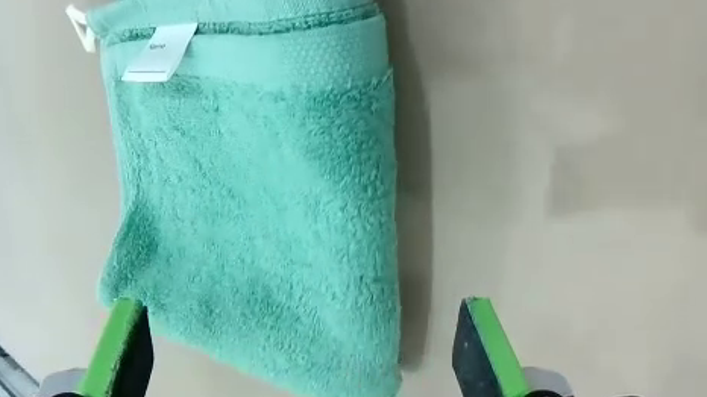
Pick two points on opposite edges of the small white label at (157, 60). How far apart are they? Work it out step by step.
Physical size ≈ 3.1 cm
Edge pixels: (141, 82), (185, 24)
Size in the image = √((185 - 141)² + (82 - 24)²) = 73 px
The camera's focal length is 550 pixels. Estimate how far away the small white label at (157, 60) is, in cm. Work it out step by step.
Depth = focal length · physical size / size in the image = 550 · 3.1 / 73 = 23.4 cm
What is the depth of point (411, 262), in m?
0.215
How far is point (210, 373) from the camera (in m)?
0.332
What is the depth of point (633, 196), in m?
0.156
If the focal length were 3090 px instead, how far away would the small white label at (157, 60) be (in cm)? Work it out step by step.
Depth = focal length · physical size / size in the image = 3090 · 3.1 / 73 = 131.2 cm
